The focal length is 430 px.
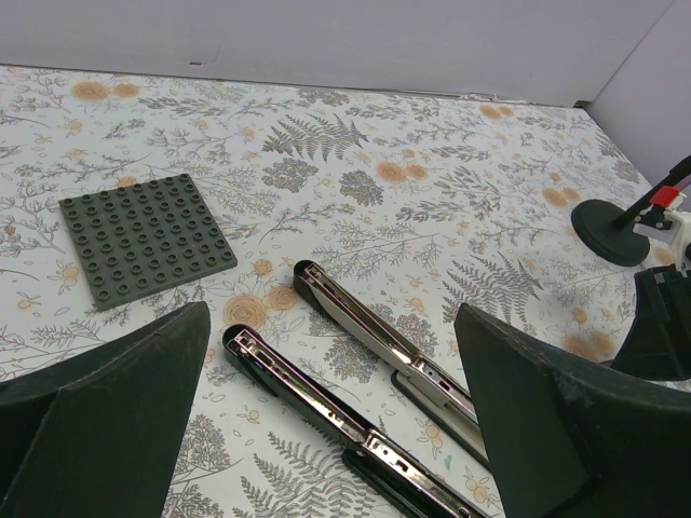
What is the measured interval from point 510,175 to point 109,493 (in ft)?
2.139

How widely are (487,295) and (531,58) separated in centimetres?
51.2

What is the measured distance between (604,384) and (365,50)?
66.9cm

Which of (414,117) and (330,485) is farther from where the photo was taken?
(414,117)

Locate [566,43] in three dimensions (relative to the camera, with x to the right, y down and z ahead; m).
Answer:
(0.406, -0.388, 0.740)

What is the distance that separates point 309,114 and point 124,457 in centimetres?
56.1

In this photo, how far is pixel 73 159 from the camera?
444 mm

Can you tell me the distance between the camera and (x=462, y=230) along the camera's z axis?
1.752ft

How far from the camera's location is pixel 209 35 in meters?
0.566

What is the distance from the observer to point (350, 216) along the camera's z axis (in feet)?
1.634

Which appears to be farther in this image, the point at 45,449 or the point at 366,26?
the point at 366,26

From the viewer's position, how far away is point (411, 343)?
0.384 m

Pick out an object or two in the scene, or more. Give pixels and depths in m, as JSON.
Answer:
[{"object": "stapler", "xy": [373, 336], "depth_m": 0.381}]

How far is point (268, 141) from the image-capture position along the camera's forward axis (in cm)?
53.8

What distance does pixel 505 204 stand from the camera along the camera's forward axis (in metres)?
0.588

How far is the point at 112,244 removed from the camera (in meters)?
0.388

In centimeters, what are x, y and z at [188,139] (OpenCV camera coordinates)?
(-17.8, -14.7, 50.4)

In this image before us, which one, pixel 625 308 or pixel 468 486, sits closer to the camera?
pixel 468 486
